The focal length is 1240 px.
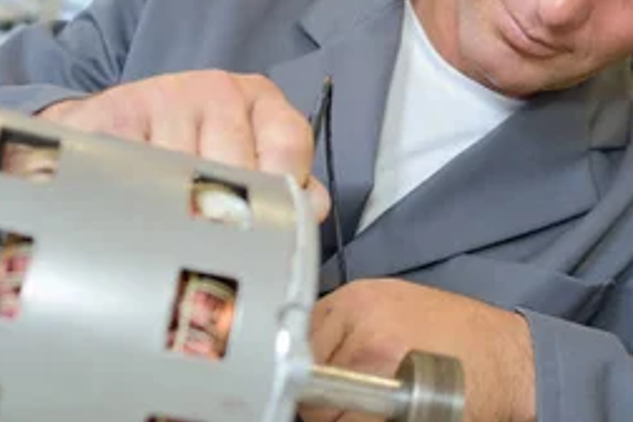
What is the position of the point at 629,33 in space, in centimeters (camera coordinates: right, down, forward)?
(27, -15, 104)

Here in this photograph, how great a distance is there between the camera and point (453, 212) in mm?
1069

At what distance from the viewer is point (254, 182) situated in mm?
575

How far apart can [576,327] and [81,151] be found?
0.38 m

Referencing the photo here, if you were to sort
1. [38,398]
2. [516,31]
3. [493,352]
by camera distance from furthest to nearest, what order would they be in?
[516,31], [493,352], [38,398]

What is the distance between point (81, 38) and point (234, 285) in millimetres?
672

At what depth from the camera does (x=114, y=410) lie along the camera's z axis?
0.51 meters

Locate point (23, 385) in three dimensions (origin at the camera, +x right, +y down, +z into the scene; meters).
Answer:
(-0.11, 0.07, 0.50)

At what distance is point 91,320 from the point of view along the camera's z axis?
504mm

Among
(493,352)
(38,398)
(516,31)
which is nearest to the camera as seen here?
(38,398)

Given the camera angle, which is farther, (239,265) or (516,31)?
(516,31)

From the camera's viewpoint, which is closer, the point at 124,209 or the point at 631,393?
the point at 124,209

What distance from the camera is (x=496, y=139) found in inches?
43.3

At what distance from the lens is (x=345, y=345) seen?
0.74 meters

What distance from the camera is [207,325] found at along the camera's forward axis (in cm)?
53

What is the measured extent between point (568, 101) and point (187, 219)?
0.70 meters

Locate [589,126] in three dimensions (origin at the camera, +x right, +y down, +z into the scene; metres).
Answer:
(0.26, -0.08, 1.14)

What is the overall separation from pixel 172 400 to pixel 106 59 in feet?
2.26

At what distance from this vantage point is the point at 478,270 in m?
1.05

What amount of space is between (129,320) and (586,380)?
1.22ft

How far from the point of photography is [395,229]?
1.06 m

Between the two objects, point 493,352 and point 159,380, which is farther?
point 493,352

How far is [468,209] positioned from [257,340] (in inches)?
23.0
